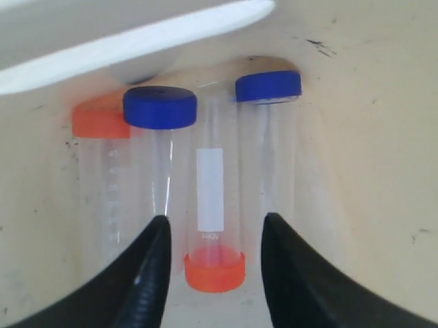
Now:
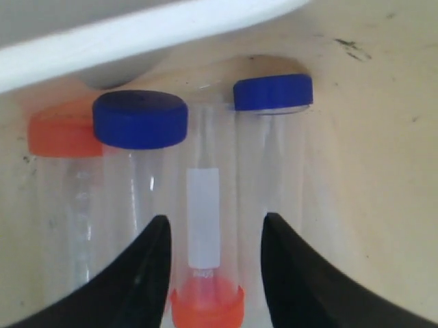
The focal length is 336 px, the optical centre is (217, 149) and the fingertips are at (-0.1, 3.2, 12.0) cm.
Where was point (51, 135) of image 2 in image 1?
[89, 121]
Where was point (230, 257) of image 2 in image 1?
[233, 227]
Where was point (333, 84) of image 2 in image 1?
[317, 78]
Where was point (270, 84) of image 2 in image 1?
[265, 79]
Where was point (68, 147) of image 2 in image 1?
[103, 130]
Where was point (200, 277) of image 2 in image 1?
[207, 240]
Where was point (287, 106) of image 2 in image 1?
[278, 96]
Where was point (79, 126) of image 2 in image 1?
[112, 113]
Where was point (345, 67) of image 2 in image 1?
[319, 63]
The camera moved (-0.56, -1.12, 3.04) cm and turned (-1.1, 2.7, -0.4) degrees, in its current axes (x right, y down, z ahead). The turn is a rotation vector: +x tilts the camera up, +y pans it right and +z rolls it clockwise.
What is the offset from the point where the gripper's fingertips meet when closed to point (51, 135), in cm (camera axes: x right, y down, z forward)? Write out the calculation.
In image 1: (89, 121)
Lens distortion: small, but the point shifts too little to triangulate reliably
Depth ≈ 12.4 cm
Right of the camera = (x - centre x) × depth / focal length = (51 - 217) × 12.4 / 336 = -6.1 cm
Down from the camera = (y - centre y) × depth / focal length = (135 - 149) × 12.4 / 336 = -0.5 cm
Offset = (right, down, depth) - fingertips = (-6.1, -0.5, 12.4) - (-0.1, 3.2, 12.0) = (-6.0, -3.7, 0.4) cm
Between the fingers? no
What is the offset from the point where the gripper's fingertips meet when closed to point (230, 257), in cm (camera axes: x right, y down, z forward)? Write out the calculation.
In image 1: (233, 227)
Lens distortion: small
Without the rotation = (233, 227) rotated by (1.1, -2.7, 0.4) degrees = (217, 220)
Shift in y = 220 - 257 = -37 px
Pixels from centre = 220 - 149 = 71 px
Depth = (focal length × move down - pixels from centre × move ahead) / shift = (336 × (-1.12) - 71 × 3.04) / (-37) = (-376.32 - 215.84) / (-37) = -592.16 / (-37) = 16.0 cm
Right of the camera = (x - centre x) × depth / focal length = (230 - 217) × 16.0 / 336 = 0.6 cm
Down from the camera = (y - centre y) × depth / focal length = (257 - 149) × 16.0 / 336 = 5.1 cm
Offset = (right, down, depth) - fingertips = (0.6, 5.1, 16.0) - (-0.1, 3.2, 12.0) = (0.7, 1.9, 4.0) cm
Between the fingers? no
